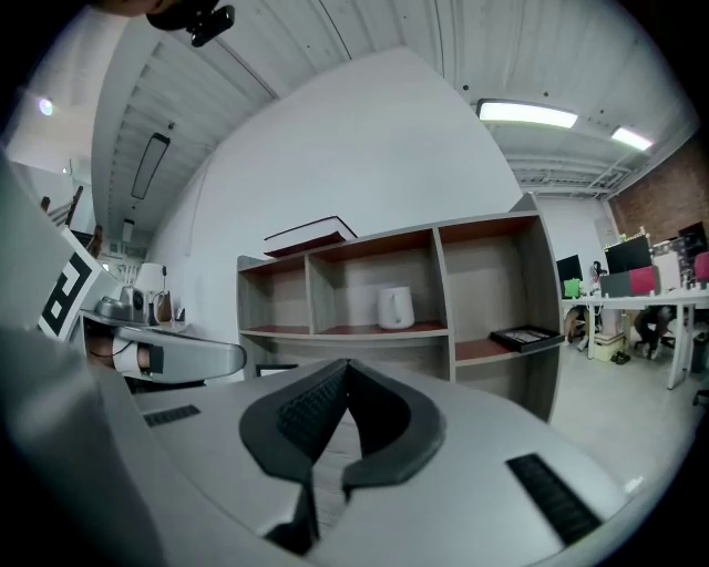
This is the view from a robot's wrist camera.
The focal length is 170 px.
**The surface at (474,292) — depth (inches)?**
15

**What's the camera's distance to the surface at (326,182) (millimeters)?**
585

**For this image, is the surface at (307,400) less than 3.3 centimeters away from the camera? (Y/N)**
N.

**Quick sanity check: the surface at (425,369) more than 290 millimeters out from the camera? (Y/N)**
Y.

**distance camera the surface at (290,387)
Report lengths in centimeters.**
7

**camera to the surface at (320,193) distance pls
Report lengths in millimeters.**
588

